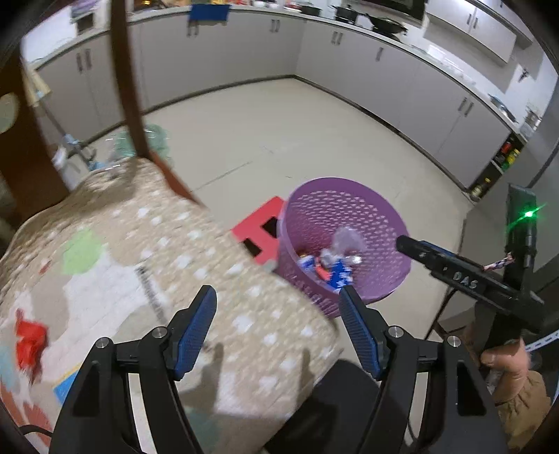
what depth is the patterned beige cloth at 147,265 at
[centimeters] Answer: Approx. 20.7 cm.
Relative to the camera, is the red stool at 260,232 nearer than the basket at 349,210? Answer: No.
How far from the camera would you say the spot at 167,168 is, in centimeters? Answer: Approx. 30.4 cm.
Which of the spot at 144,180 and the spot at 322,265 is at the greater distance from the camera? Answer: The spot at 322,265.
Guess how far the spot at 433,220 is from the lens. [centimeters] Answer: Approx. 97.4 cm.
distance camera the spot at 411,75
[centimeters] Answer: Approx. 105.8 cm.
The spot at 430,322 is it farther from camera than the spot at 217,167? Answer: No.
